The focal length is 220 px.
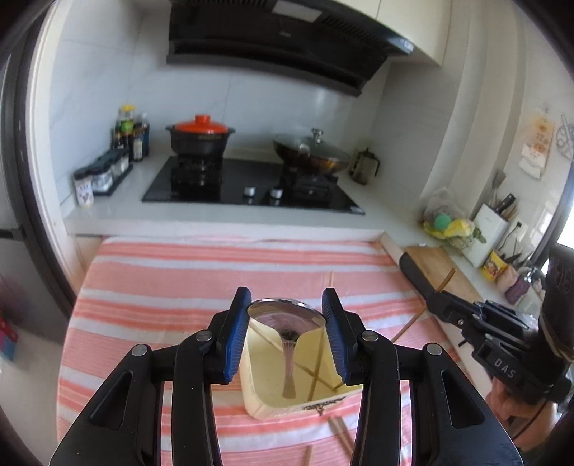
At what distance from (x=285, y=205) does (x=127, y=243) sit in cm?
47.7

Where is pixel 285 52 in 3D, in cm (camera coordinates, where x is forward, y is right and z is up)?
(64.8, 0.2, 72.8)

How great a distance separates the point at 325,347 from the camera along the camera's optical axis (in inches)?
12.56

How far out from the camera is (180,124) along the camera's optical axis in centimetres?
61.6

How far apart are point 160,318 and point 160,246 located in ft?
0.687

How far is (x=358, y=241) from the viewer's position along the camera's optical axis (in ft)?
2.354

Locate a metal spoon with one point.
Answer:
(285, 321)

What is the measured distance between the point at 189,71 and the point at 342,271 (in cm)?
100.1

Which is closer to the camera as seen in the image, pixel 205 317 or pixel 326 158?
pixel 205 317

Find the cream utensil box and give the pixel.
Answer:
(258,391)

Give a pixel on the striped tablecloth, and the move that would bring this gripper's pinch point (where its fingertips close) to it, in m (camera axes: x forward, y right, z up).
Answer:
(151, 287), offset (0.263, -0.279, -0.070)

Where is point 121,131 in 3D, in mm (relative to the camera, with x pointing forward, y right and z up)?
(626, -653, 421)

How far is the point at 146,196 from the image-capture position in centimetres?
55.3

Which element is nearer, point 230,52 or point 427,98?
point 230,52

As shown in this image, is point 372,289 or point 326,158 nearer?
point 372,289

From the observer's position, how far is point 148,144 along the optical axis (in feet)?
2.730

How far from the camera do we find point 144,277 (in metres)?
0.406

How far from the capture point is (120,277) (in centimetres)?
38.2

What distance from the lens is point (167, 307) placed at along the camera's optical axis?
1.217ft

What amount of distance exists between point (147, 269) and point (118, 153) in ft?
1.593
